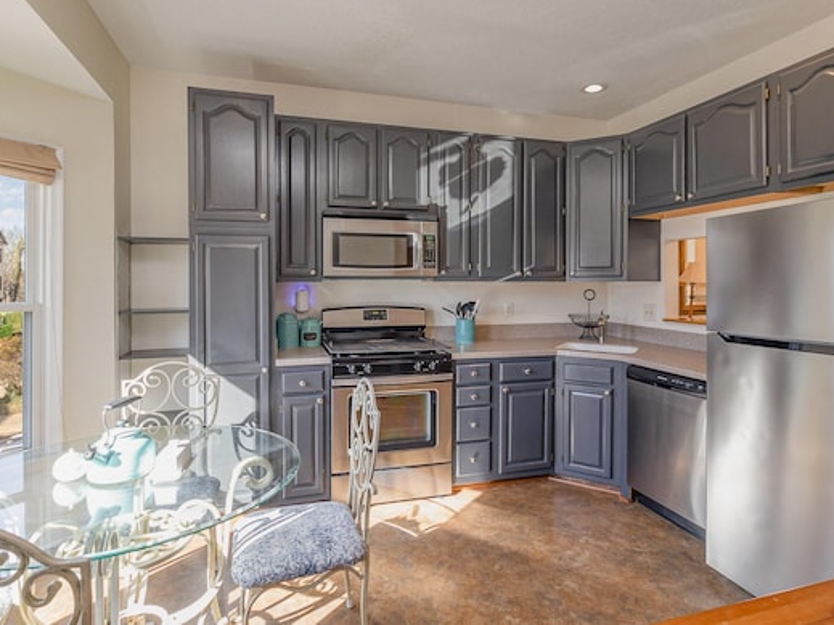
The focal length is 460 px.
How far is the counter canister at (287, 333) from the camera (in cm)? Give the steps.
Endpoints: (287, 312), (288, 349)
Physical span ≈ 24.9 cm
Span in pixels = √((288 - 287)² + (349 - 312)²) = 37 px
Depth = focal length · physical span / span in pixels = 460 · 24.9 / 37 = 309.6 cm
